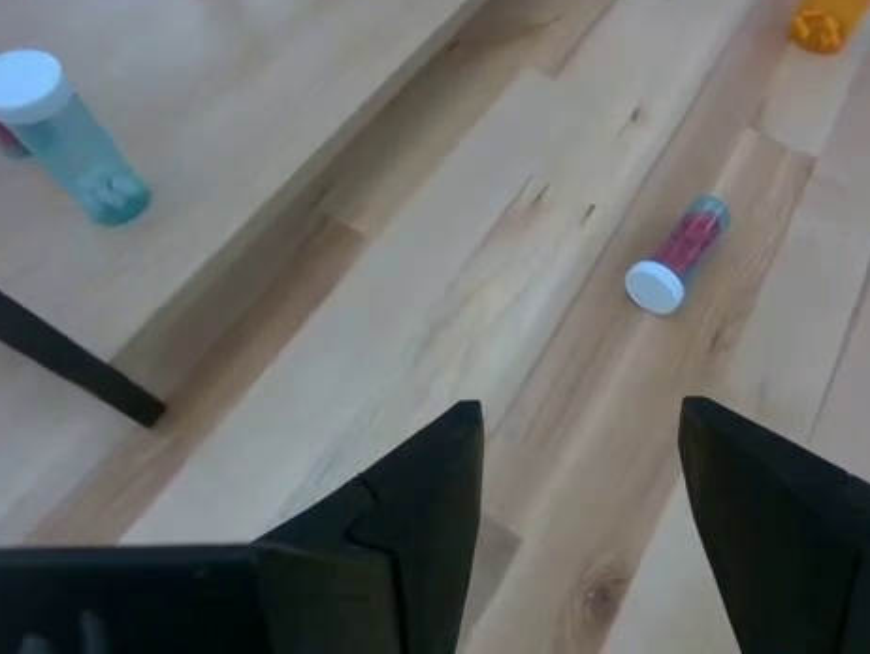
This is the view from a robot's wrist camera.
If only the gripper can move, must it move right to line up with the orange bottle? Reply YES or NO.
YES
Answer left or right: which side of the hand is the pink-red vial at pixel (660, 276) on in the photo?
right
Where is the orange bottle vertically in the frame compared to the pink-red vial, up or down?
up
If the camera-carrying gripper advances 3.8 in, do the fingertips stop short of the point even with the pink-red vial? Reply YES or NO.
YES
